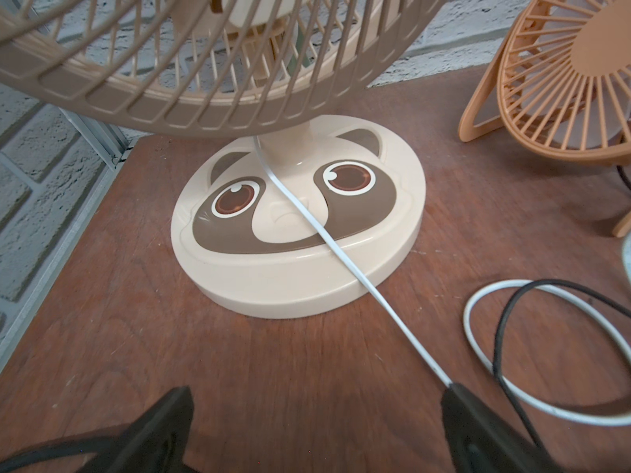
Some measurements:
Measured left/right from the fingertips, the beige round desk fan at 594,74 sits 172 mm right.
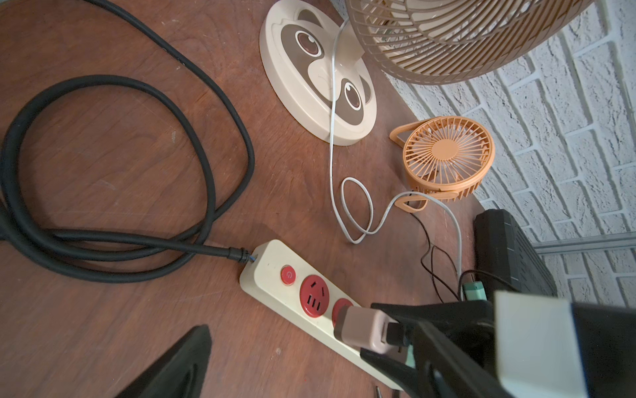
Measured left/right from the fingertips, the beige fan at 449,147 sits 219 mm right.
